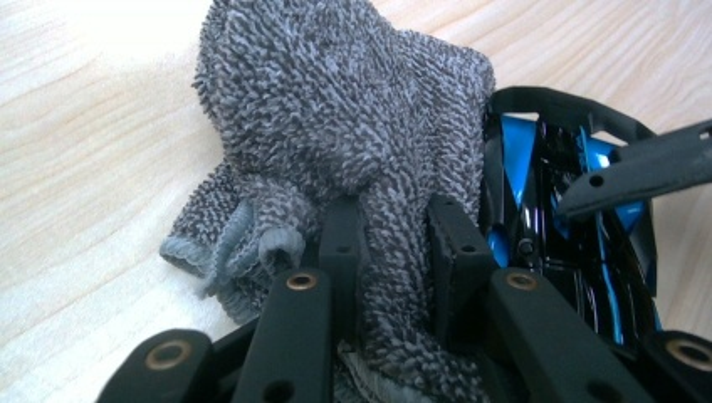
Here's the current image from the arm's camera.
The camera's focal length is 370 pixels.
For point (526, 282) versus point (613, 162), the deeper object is point (613, 162).
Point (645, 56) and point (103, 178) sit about 10.4 inches from each other.
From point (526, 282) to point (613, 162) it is 1.9 inches.
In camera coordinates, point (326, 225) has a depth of 3.0 inches.
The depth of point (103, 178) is 4.5 inches.
